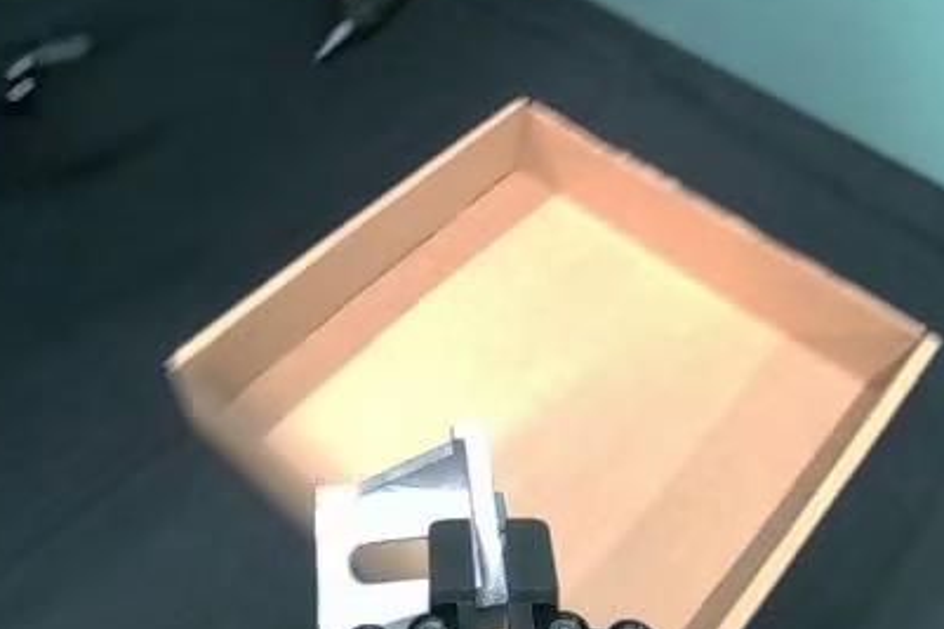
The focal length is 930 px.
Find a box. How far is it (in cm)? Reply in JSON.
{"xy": [683, 387], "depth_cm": 37.2}
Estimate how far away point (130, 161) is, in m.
0.458
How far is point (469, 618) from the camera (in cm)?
14.0
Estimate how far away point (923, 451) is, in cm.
35.6
